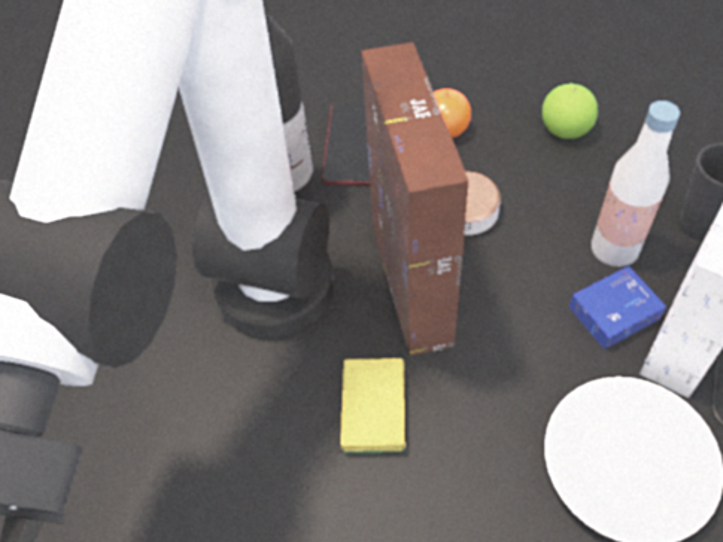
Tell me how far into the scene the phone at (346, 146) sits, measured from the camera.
105.6 cm
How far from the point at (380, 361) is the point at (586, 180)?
40.0 cm
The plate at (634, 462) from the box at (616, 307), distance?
17.9 cm
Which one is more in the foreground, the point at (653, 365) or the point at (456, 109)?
the point at (653, 365)
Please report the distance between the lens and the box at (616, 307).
85.6 cm
